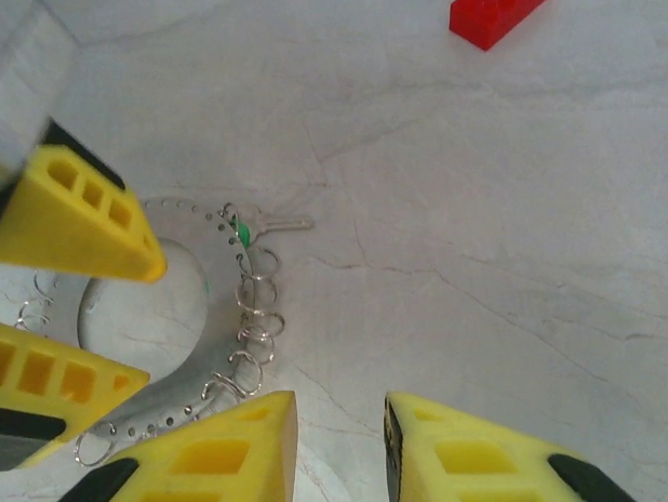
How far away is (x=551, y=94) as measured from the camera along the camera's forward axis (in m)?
0.243

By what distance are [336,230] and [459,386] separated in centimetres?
10.4

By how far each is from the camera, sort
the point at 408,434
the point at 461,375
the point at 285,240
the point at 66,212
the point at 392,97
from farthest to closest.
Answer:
the point at 392,97 > the point at 285,240 > the point at 461,375 > the point at 66,212 > the point at 408,434

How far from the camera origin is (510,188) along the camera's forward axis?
228 mm

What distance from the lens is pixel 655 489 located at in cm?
17.0

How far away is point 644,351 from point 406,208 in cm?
12.9

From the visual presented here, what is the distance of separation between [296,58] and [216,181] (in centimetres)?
10.4

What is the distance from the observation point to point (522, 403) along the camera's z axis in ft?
0.626

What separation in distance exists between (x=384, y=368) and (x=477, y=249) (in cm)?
7.8

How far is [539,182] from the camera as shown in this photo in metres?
0.226

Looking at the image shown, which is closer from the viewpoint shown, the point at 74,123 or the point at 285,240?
the point at 285,240

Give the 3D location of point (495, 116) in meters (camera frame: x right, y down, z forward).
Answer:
(0.094, -0.078, 0.246)

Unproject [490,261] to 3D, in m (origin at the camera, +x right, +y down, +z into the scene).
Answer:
(0.080, 0.005, 0.217)

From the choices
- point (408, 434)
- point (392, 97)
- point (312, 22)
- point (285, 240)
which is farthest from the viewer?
point (312, 22)

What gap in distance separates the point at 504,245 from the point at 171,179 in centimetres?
21.0

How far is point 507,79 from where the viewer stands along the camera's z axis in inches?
9.97

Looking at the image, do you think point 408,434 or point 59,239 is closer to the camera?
point 408,434

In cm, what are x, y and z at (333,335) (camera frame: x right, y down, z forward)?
(0.0, 4.4, 22.0)

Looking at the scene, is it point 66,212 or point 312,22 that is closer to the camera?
point 66,212

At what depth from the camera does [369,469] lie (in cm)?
19.4

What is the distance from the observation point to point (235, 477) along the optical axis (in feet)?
0.193

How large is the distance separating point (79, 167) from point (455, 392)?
180 millimetres

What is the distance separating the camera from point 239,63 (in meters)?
0.305
